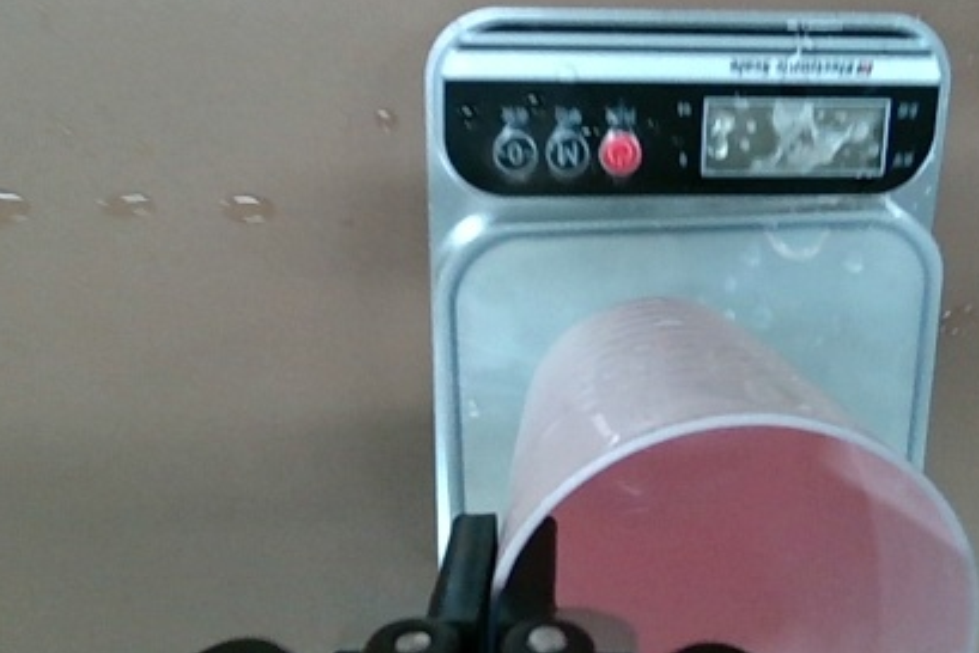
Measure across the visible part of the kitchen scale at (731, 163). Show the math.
Physical span ≈ 14.1 cm
Edge pixels: (435, 277), (940, 265)
Span in the image = √((940 − 435)² + (277 − 265)²) = 505 px
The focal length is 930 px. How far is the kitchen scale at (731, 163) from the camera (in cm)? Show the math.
Depth = focal length × physical span / span in the image = 930 × 14.1 / 505 = 26.0 cm
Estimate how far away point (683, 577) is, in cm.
20.7
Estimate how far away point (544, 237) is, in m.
0.25
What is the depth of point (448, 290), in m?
0.26
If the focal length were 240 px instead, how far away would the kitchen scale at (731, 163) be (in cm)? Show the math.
Depth = focal length × physical span / span in the image = 240 × 14.1 / 505 = 6.7 cm
